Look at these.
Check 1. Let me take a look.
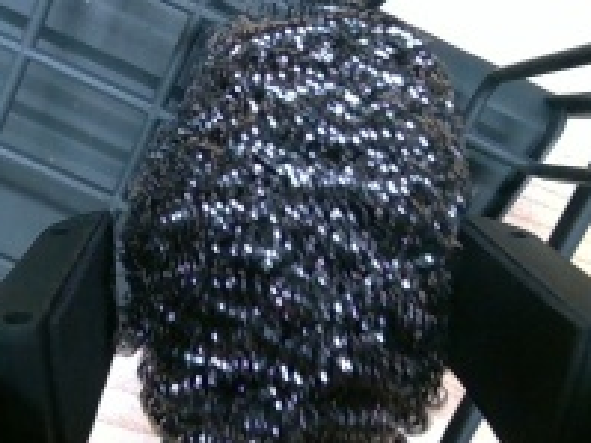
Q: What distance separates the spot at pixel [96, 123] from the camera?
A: 13.7cm
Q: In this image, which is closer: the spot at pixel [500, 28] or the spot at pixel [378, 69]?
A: the spot at pixel [378, 69]
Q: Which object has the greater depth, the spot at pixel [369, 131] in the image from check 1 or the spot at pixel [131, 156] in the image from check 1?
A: the spot at pixel [131, 156] in the image from check 1
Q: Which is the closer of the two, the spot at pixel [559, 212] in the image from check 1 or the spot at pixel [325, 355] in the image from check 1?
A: the spot at pixel [325, 355] in the image from check 1
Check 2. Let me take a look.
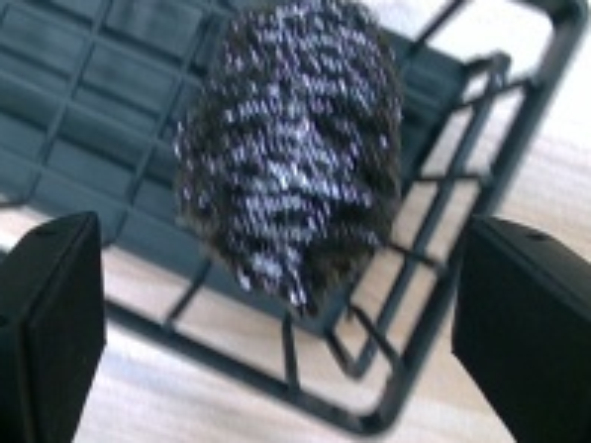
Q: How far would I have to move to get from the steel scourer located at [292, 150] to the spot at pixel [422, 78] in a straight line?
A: 7.3cm
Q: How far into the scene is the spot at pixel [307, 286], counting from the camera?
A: 13.4cm
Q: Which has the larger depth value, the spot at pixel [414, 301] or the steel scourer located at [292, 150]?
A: the spot at pixel [414, 301]
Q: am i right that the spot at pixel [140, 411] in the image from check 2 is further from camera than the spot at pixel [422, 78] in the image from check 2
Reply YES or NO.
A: YES
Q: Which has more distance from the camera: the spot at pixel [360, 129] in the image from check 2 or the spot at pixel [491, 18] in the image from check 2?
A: the spot at pixel [491, 18] in the image from check 2
